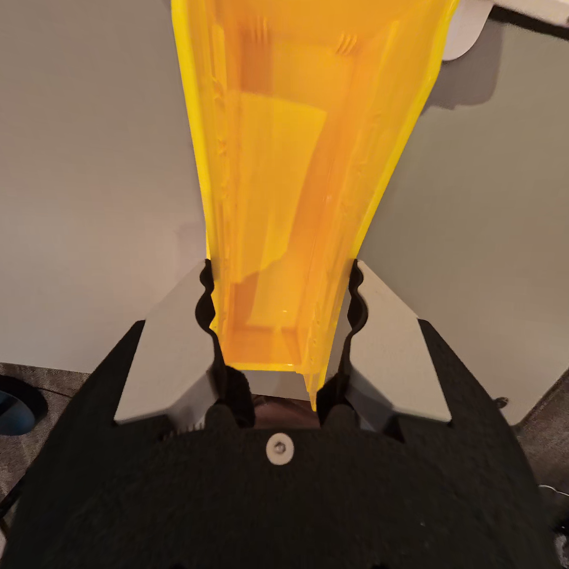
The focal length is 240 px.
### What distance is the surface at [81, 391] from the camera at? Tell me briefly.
The surface at [81, 391] has a depth from the camera of 6.4cm.

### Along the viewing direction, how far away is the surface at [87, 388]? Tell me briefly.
The surface at [87, 388] is at a depth of 6.5cm.

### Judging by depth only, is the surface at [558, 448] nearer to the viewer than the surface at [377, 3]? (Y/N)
N.

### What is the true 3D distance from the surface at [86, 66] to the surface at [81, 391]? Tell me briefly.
Measured point to point, the surface at [86, 66] and the surface at [81, 391] are 36.3cm apart.

